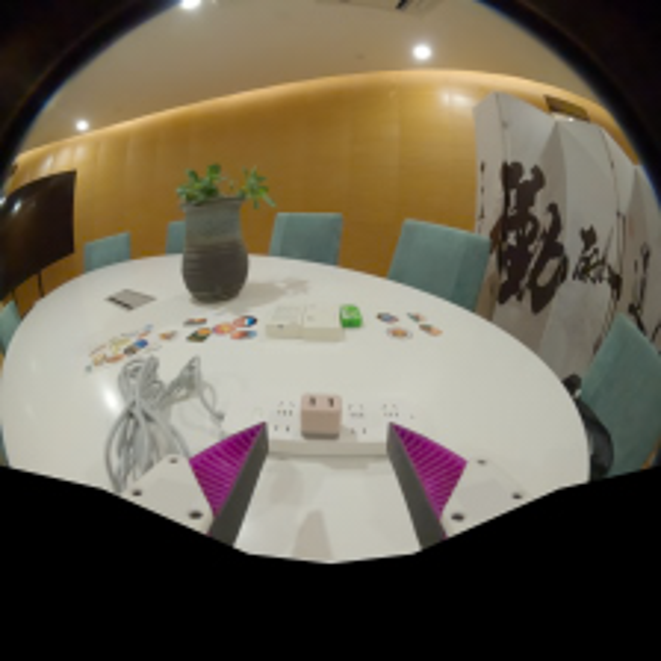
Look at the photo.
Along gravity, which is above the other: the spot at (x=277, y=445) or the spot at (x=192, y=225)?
The spot at (x=192, y=225).

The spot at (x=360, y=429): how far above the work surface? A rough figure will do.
Roughly 1 inch.

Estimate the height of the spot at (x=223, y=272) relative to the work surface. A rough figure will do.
Roughly 4 inches.

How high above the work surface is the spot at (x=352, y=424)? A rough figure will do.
Roughly 1 inch.

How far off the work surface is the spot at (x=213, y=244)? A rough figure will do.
Roughly 7 inches.

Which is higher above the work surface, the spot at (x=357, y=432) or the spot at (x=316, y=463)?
The spot at (x=357, y=432).

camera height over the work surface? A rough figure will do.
Roughly 10 inches.

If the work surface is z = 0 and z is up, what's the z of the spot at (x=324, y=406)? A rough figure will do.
Roughly 3 inches.

